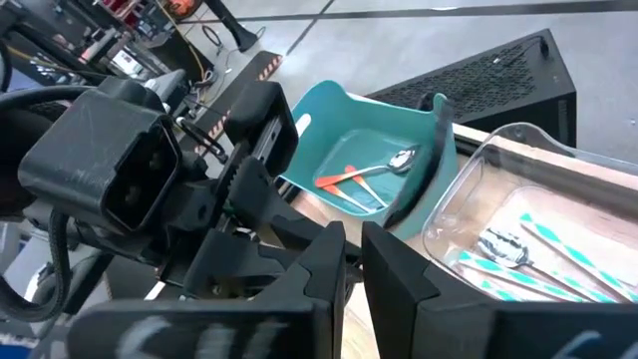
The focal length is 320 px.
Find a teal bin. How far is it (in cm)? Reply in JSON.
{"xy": [355, 130], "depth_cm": 59.4}
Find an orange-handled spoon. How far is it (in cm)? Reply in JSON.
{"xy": [351, 169], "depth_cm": 56.2}
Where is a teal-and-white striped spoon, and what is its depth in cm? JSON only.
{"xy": [536, 227], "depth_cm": 35.2}
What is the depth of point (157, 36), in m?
3.319
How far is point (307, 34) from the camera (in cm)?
293.7
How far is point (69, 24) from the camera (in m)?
3.099
